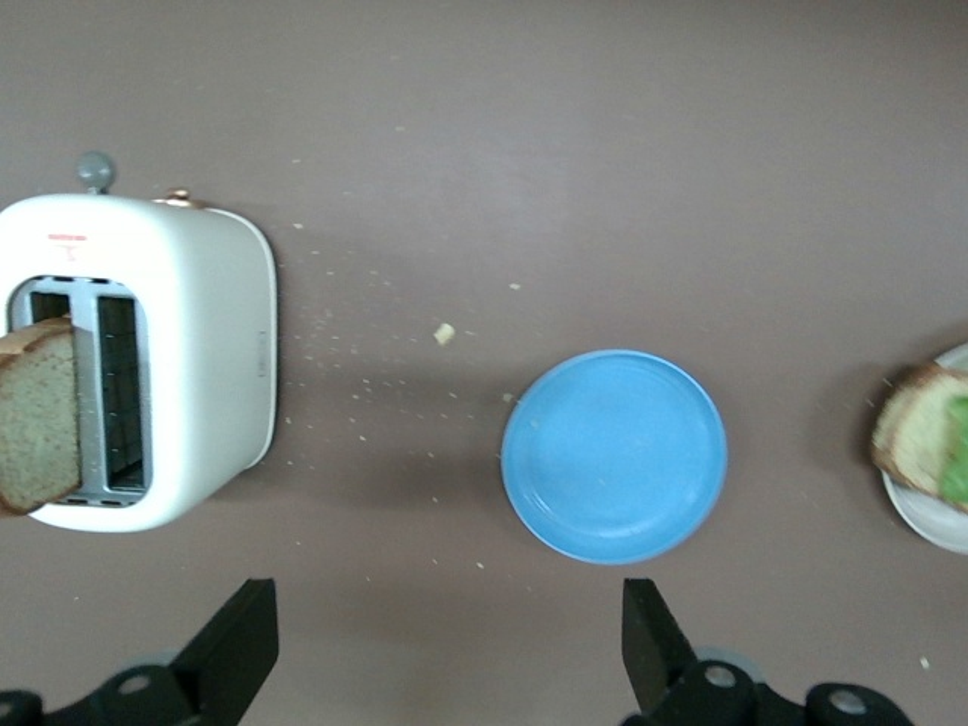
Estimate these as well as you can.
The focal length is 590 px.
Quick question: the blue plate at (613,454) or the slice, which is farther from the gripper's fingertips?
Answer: the blue plate
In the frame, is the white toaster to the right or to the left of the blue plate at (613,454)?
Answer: left
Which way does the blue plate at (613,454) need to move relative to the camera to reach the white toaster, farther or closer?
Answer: closer
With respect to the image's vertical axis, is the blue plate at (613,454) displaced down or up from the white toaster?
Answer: down
